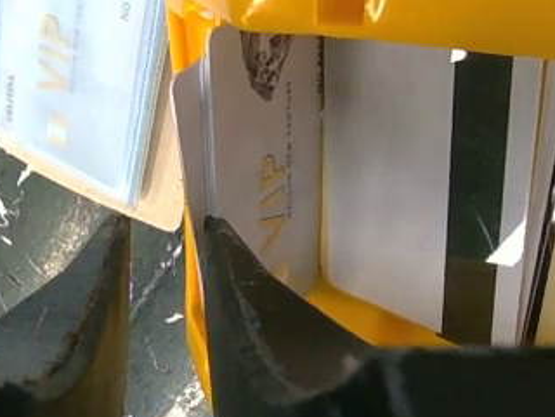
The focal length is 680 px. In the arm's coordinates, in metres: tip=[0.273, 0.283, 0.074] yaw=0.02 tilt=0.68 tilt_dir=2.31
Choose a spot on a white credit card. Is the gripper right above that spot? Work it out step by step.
White credit card: at (78, 37)
Spot straight below the gripper: (272, 140)
Error right in the image ≈ -0.059 m
Error up in the image ≈ 0.027 m
Image right, in the arm's axes = (cos(yaw), sin(yaw)) = (cos(0.02), sin(0.02)) = (1.000, 0.020)
Image up, in the arm's axes = (-sin(yaw), cos(yaw)) = (-0.020, 1.000)
Move = error right × image right + error up × image up = -0.059 × (1.000, 0.020) + 0.027 × (-0.020, 1.000) = (-0.060, 0.026) m
New position = tip + move = (0.273, 0.283) + (-0.060, 0.026) = (0.213, 0.309) m
Length of the move = √((-0.060)² + 0.026²) = 0.065 m
Lined up (within 0.02 m)? 0.065 ≥ 0.02, so no
